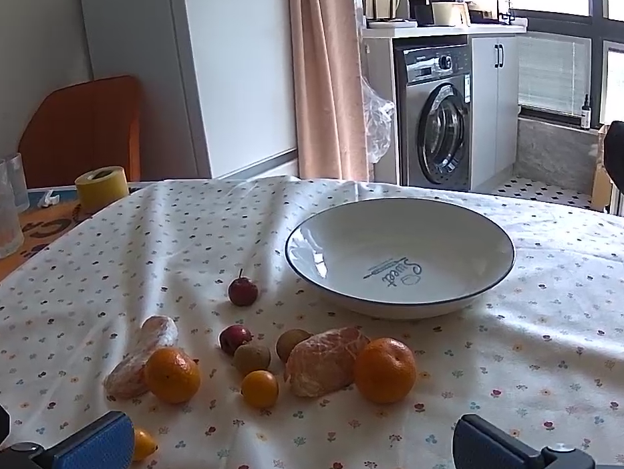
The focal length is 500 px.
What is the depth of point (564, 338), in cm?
34.7
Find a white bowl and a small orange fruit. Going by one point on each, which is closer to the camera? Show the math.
White bowl: at (382, 257), depth ≈ 48.0 cm
Small orange fruit: at (385, 369), depth ≈ 30.8 cm
Compare the depths: 30.8 < 48.0
Closer to the camera: small orange fruit
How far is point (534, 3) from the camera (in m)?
2.245
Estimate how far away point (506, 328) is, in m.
0.368
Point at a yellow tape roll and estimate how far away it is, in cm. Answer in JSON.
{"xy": [100, 188], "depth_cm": 69.3}
